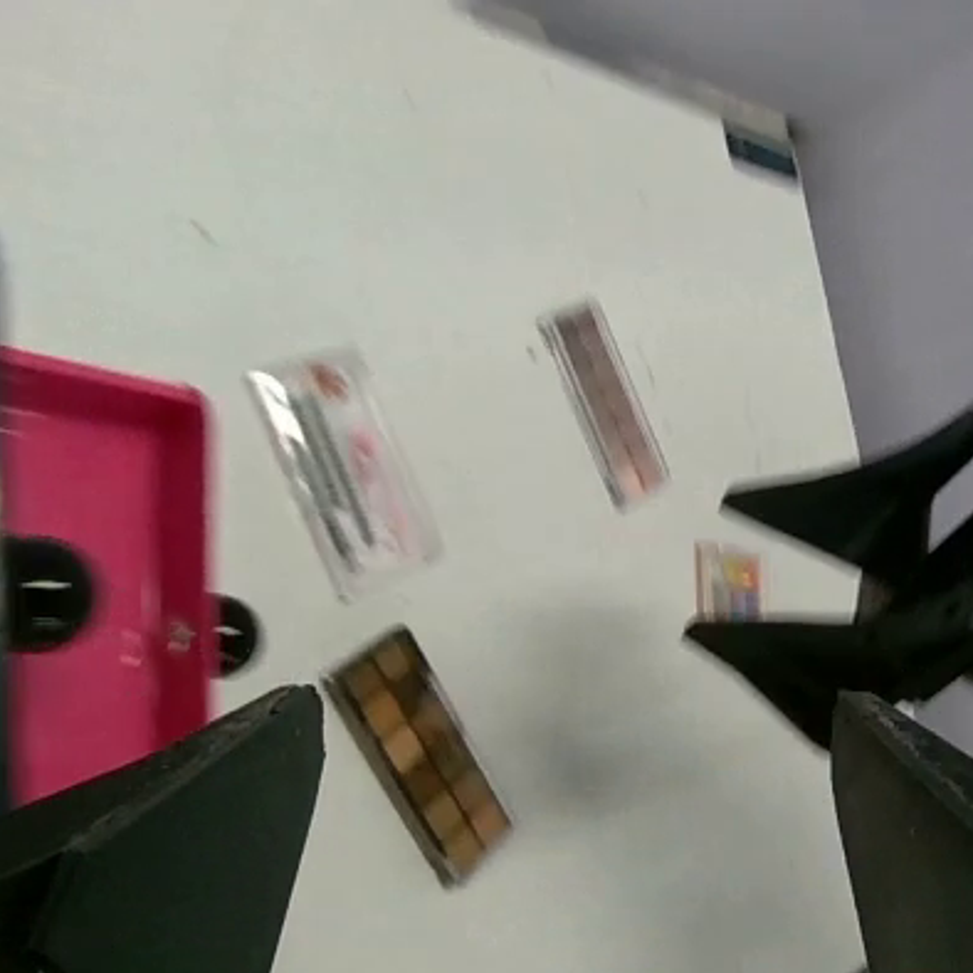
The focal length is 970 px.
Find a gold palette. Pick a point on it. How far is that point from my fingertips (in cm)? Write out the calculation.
Where the fingertips would meet: at (571, 711), depth ≈ 14.9 cm
Gold palette: at (386, 692), depth ≈ 48.7 cm
Ahead = object depth - fingertip depth = 48.7 - 14.9 = 33.8 cm
Right of the fingertips ≈ -10.5 cm
Down from the fingertips ≈ 2.9 cm
Total distance = √(ahead² + right² + down²) = √(33.8² + (-10.5)² + 2.9²) = 35.5 cm
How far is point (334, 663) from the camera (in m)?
0.473
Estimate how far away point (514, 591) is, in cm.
56.2
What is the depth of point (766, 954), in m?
0.677
